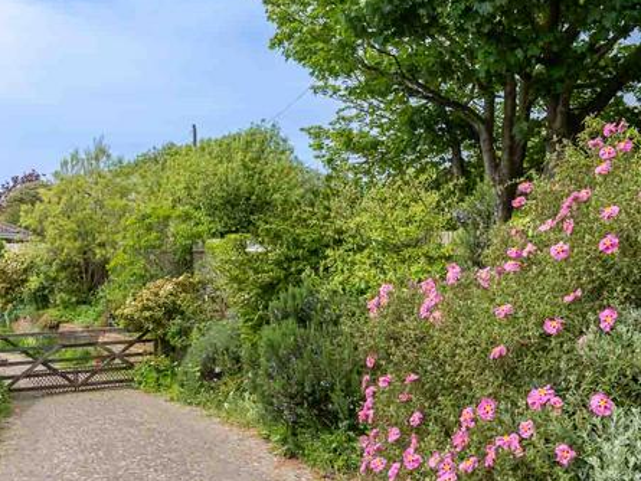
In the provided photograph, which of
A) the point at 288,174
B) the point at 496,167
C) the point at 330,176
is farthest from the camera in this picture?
the point at 288,174

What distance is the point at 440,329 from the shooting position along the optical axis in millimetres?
4475

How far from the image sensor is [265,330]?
28.1ft

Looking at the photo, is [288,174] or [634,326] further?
[288,174]

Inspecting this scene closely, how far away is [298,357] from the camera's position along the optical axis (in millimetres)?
7758

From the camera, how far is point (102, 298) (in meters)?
23.2

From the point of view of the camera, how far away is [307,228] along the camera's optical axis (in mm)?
10281

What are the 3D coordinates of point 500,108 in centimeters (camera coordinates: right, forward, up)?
(329, 1198, 239)

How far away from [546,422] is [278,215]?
7617mm

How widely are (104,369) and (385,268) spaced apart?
821cm

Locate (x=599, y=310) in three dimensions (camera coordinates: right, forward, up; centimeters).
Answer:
(165, 384, -41)

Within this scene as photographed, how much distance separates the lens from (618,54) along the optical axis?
977 centimetres

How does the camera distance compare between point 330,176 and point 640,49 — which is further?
point 330,176

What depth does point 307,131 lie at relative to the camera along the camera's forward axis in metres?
14.6

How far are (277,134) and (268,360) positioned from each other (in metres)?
19.4

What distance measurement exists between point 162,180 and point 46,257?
494 cm

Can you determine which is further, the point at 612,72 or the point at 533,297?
the point at 612,72

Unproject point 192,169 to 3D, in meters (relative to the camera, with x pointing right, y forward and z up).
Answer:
(-3.57, 19.88, 2.06)

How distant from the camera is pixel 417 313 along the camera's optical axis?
5074mm

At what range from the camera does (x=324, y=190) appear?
1077cm

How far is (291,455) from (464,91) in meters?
6.86

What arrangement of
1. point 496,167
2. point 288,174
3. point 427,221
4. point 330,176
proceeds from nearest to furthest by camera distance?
point 427,221, point 496,167, point 330,176, point 288,174

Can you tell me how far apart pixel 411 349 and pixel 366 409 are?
85 centimetres
